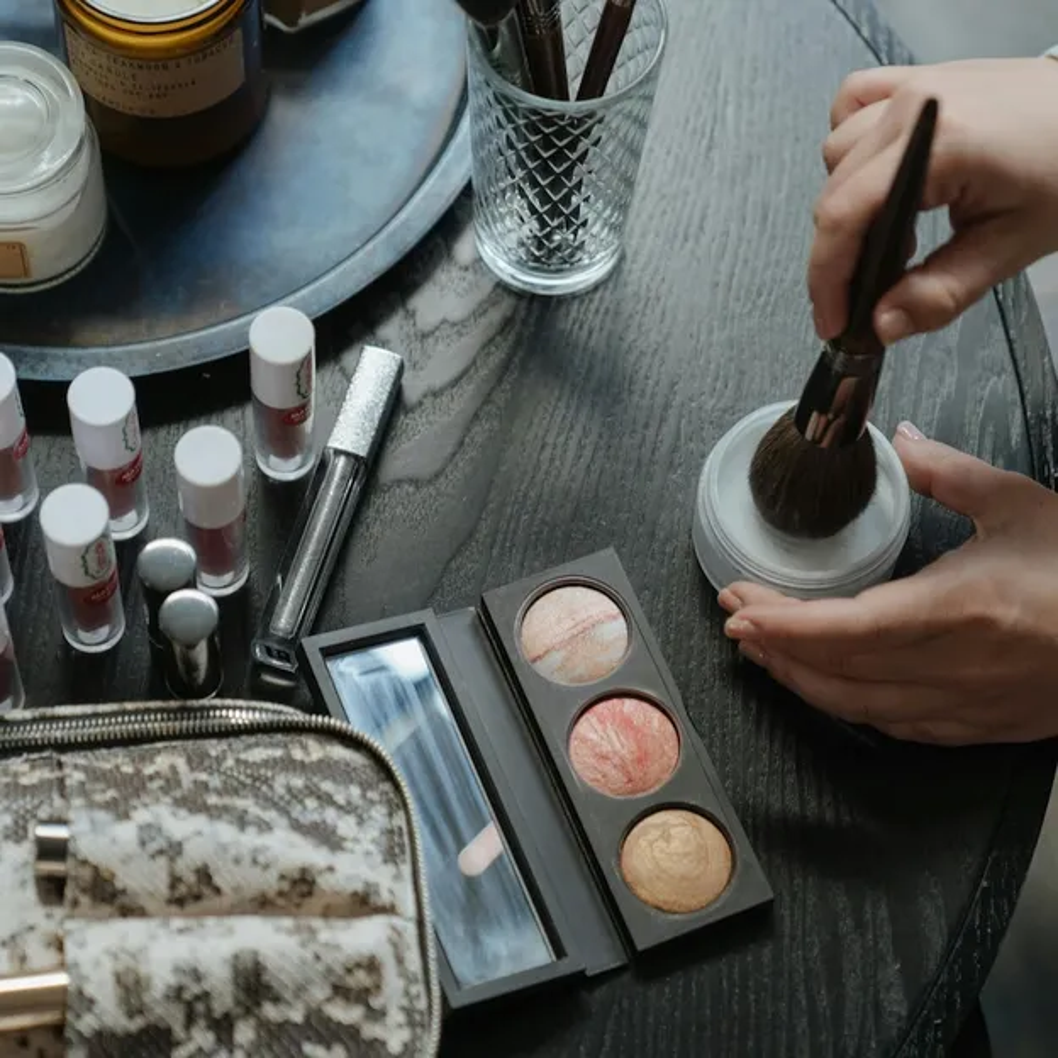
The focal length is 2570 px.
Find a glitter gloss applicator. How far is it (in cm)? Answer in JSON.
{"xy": [328, 509], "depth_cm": 87.9}
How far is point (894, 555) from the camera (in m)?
0.88
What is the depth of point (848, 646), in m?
0.84
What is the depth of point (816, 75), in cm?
99.3
